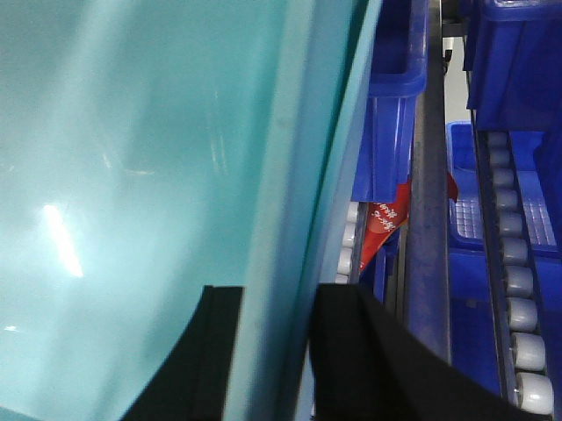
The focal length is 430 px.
From the camera's viewpoint, is the spot at <288, 321> closer in than the spot at <63, 219>?
[a] Yes [b] No
[a] Yes
Which sits further from the lens, the spot at <55, 37> or the spot at <313, 93>?
[a] the spot at <55, 37> [b] the spot at <313, 93>
[a] the spot at <55, 37>
If I'm looking through this camera, how far away is the spot at <117, 338>?
[a] 8.3 in [b] 17.7 in [c] 3.9 in [d] 37.7 in
[a] 8.3 in
Tell me how far into the scene the spot at <27, 179> sits, measured from the camera.
[a] 4.4 in [b] 9.1 in
[b] 9.1 in
